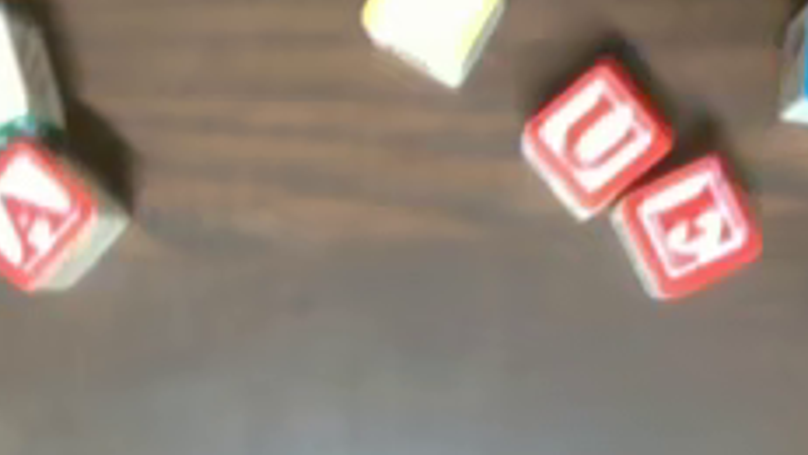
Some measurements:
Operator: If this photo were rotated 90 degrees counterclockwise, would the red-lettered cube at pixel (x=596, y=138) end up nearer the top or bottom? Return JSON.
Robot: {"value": "top"}
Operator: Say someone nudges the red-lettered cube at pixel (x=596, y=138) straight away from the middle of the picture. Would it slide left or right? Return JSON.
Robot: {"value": "right"}
